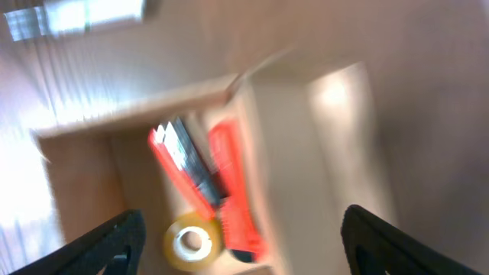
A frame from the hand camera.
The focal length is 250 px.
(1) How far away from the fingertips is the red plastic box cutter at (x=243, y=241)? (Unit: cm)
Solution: roughly 18.8 cm
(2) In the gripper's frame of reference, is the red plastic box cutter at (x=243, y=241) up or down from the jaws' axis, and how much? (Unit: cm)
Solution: It's 14.1 cm down.
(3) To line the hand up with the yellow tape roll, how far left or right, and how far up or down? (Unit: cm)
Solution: You'd go 5.9 cm left and 15.9 cm down.
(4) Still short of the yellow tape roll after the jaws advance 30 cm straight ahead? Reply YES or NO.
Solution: NO
